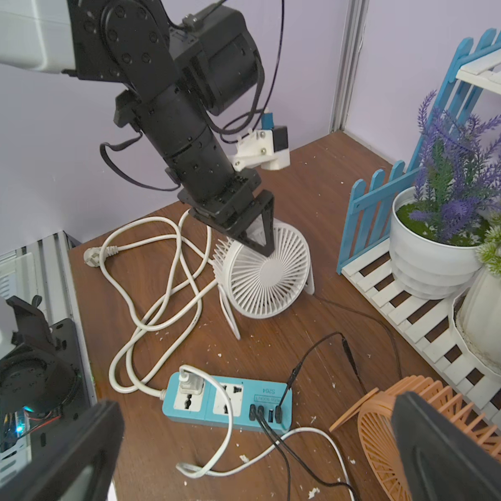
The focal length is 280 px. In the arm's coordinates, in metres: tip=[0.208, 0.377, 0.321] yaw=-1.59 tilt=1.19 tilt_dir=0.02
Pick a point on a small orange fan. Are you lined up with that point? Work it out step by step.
Small orange fan: at (376, 436)
Going straight down, the gripper lands at: (270, 486)
Error right in the picture ≈ 0.108 m
Error up in the picture ≈ 0.032 m
Picture right, in the arm's axes = (cos(yaw), sin(yaw)) = (cos(-1.59), sin(-1.59)) = (-0.019, -1.000)
Picture up, in the arm's axes = (-sin(yaw), cos(yaw)) = (1.000, -0.019)
Move = error right * picture right + error up * picture up = 0.108 * (-0.019, -1.000) + 0.032 * (1.000, -0.019) = (0.030, -0.109) m
Goal = tip + move = (0.208, 0.377) + (0.030, -0.109) = (0.238, 0.268) m
Length of the move = sqrt(0.030^2 + (-0.109)^2) = 0.113 m
Lined up (within 0.02 m)? 0.113 >= 0.02, so no
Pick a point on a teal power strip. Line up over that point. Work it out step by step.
Teal power strip: at (224, 403)
Going straight down, the gripper lands at: (270, 486)
Error right in the picture ≈ -0.050 m
Error up in the picture ≈ 0.073 m
Picture right, in the arm's axes = (cos(yaw), sin(yaw)) = (cos(-1.59), sin(-1.59)) = (-0.019, -1.000)
Picture up, in the arm's axes = (-sin(yaw), cos(yaw)) = (1.000, -0.019)
Move = error right * picture right + error up * picture up = -0.050 * (-0.019, -1.000) + 0.073 * (1.000, -0.019) = (0.074, 0.049) m
Goal = tip + move = (0.208, 0.377) + (0.074, 0.049) = (0.282, 0.426) m
Length of the move = sqrt(0.074^2 + 0.049^2) = 0.089 m
Lined up before moving (within 0.02 m)? 0.089 >= 0.02, so no
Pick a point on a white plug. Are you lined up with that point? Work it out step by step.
White plug: at (187, 381)
Going straight down, the gripper lands at: (270, 486)
Error right in the picture ≈ -0.095 m
Error up in the picture ≈ 0.092 m
Picture right, in the arm's axes = (cos(yaw), sin(yaw)) = (cos(-1.59), sin(-1.59)) = (-0.019, -1.000)
Picture up, in the arm's axes = (-sin(yaw), cos(yaw)) = (1.000, -0.019)
Move = error right * picture right + error up * picture up = -0.095 * (-0.019, -1.000) + 0.092 * (1.000, -0.019) = (0.094, 0.093) m
Goal = tip + move = (0.208, 0.377) + (0.094, 0.093) = (0.302, 0.470) m
Length of the move = sqrt(0.094^2 + 0.093^2) = 0.132 m
Lined up (within 0.02 m)? 0.132 >= 0.02, so no
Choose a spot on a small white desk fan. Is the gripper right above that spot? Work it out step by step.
Small white desk fan: at (264, 277)
Going straight down, the gripper lands at: (270, 486)
Error right in the picture ≈ 0.007 m (measured in the arm's xy plane; from this camera angle, the point appears left of the landing spot)
Error up in the picture ≈ 0.200 m
Picture right, in the arm's axes = (cos(yaw), sin(yaw)) = (cos(-1.59), sin(-1.59)) = (-0.019, -1.000)
Picture up, in the arm's axes = (-sin(yaw), cos(yaw)) = (1.000, -0.019)
Move = error right * picture right + error up * picture up = 0.007 * (-0.019, -1.000) + 0.200 * (1.000, -0.019) = (0.200, -0.011) m
Goal = tip + move = (0.208, 0.377) + (0.200, -0.011) = (0.408, 0.366) m
Length of the move = sqrt(0.200^2 + (-0.011)^2) = 0.200 m
Lined up (within 0.02 m)? 0.200 >= 0.02, so no
